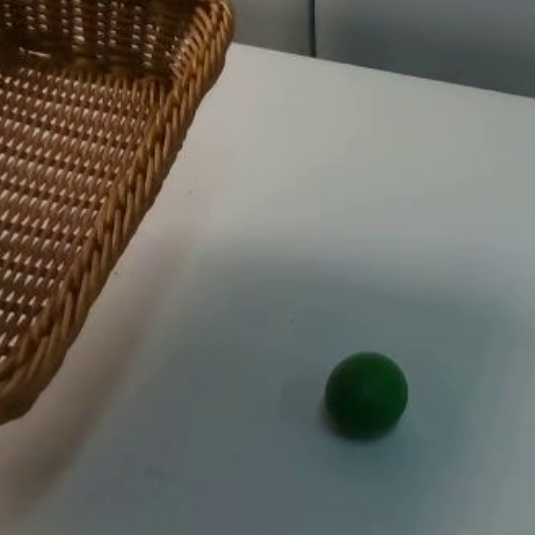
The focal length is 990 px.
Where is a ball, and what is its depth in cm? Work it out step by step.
Pixel: (367, 395)
Endpoints: (365, 351), (365, 441)
Span in the image = 441 - 351 = 90 px
Physical span: about 4.8 cm
Depth = focal length * physical span / span in the image = 990 * 4.8 / 90 = 52.8 cm
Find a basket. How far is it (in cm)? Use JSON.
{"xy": [5, 175], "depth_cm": 55.8}
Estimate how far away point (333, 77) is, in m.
0.807
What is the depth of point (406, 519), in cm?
50.1
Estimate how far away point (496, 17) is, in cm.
81.9
